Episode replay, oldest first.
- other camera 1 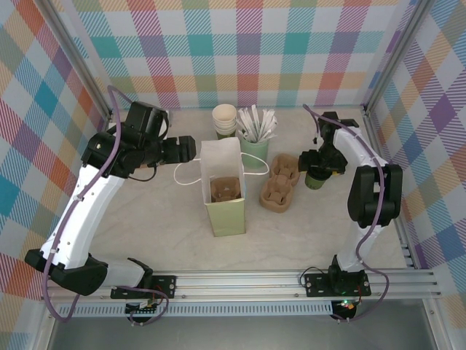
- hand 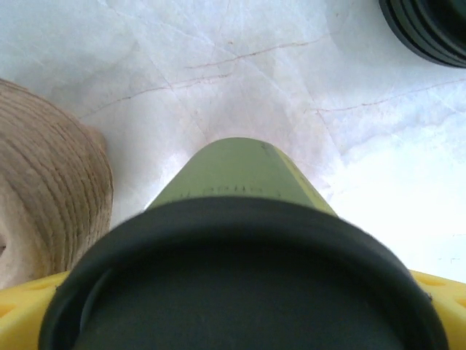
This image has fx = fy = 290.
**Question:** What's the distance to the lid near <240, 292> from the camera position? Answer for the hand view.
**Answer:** 0.052 meters, roughly.

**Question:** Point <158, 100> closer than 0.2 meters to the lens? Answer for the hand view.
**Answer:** yep

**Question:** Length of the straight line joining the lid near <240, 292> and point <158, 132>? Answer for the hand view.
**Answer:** It comes to 0.119 meters.

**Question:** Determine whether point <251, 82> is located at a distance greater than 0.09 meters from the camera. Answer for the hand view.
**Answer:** yep

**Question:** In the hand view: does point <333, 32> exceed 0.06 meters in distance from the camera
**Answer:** yep

